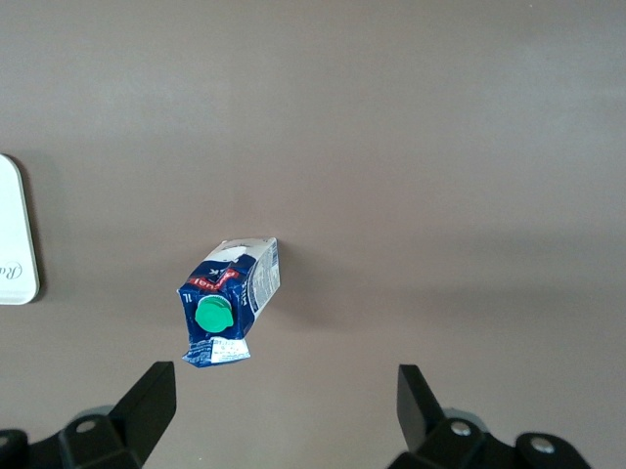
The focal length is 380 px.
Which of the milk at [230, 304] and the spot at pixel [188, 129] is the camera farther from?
the spot at pixel [188, 129]
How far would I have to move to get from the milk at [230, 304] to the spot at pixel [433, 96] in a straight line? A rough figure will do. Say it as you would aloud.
three hundred forty-three millimetres
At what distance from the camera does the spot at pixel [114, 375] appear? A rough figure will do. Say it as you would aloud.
five hundred eighty-four millimetres
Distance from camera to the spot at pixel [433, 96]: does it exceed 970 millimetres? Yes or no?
no
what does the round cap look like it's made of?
probably plastic
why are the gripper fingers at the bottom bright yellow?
they're not yellow, they're black
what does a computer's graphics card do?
it handles drawing images and video so they can be shown on the screen.
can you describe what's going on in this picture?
a small blue and white carton with a green cap is lying on a plain greyish-beige surface. part of a white object with rounded corners pokes in at the left edge, and two black gripper fingers reach in from the bottom. the rest of the surface is empty.
